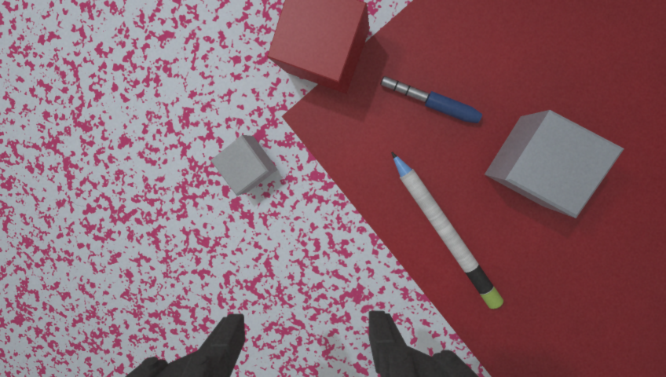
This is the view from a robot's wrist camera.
sensor-to-cube seen at (x=554, y=162) distance	17.2 centimeters
measured depth of the plug seen at (x=434, y=100)	20.5 centimeters
the pen seen at (x=448, y=234) distance from lens	21.2 centimeters
the block seen at (x=243, y=164) depth estimate	21.4 centimeters
range to the point at (x=659, y=36)	19.4 centimeters
foreground pick, the point at (x=332, y=15) vs the point at (x=323, y=301)	The point at (x=332, y=15)
spatial distance the point at (x=332, y=15) to the block seen at (x=243, y=164)	9.8 centimeters
dist the pen seen at (x=448, y=234) to the plug seen at (x=434, y=100)	8.0 centimeters
